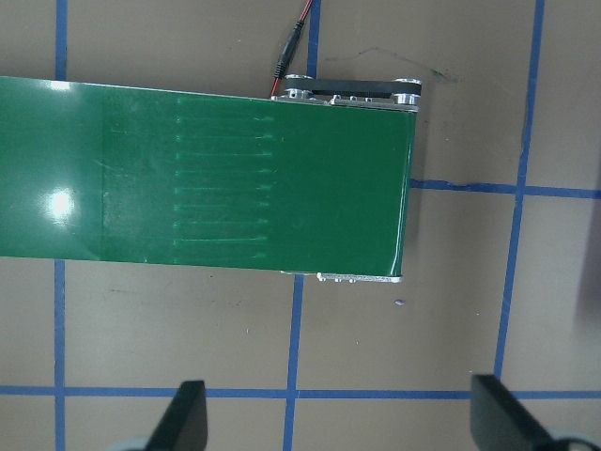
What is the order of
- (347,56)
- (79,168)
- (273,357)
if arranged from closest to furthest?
1. (79,168)
2. (347,56)
3. (273,357)

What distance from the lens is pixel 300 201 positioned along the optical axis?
385 mm

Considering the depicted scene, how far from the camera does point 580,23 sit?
45.9cm

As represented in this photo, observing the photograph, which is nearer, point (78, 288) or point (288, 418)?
point (78, 288)

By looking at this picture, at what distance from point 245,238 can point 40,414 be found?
0.306m

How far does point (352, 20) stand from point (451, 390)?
16.53 inches

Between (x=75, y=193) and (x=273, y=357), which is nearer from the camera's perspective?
(x=75, y=193)

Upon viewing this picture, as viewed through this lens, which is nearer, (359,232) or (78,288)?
(359,232)

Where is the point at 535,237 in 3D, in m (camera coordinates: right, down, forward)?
(0.259, 0.014, 0.486)

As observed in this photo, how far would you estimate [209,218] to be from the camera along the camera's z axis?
380 mm

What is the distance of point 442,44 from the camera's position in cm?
44.7

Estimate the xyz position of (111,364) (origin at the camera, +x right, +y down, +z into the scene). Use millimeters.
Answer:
(-204, 147, 458)

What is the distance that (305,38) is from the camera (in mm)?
433

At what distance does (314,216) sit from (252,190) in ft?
0.195

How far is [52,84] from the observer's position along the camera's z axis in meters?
0.354

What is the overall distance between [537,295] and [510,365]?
87mm

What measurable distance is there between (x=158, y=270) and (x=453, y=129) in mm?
343

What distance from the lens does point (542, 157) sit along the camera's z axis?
0.474 m

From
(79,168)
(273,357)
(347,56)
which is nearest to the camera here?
(79,168)

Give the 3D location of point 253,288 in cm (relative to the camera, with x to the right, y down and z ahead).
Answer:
(-5.4, 6.8, 46.2)

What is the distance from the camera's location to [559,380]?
0.514 meters

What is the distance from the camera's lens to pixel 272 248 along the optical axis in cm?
38.8

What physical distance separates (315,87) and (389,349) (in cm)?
29.2
